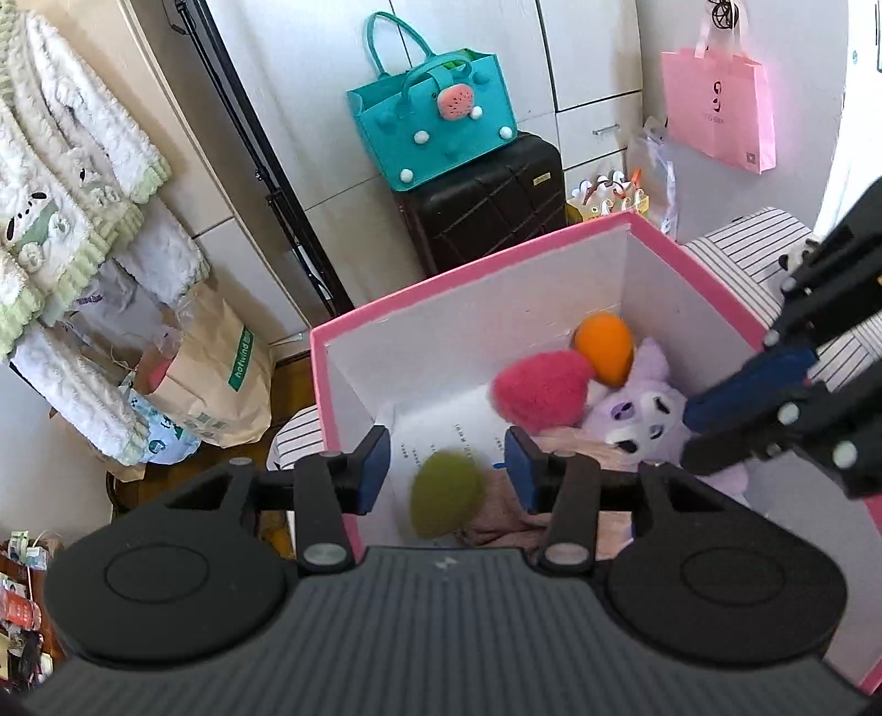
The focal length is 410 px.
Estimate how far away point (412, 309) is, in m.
0.226
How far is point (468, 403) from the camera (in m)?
0.285
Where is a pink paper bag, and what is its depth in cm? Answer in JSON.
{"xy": [718, 95], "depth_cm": 66.7}
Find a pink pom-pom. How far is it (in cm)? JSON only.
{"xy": [537, 394], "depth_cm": 24.6}
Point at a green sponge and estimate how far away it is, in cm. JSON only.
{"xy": [436, 505], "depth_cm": 21.9}
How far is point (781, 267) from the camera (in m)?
0.299
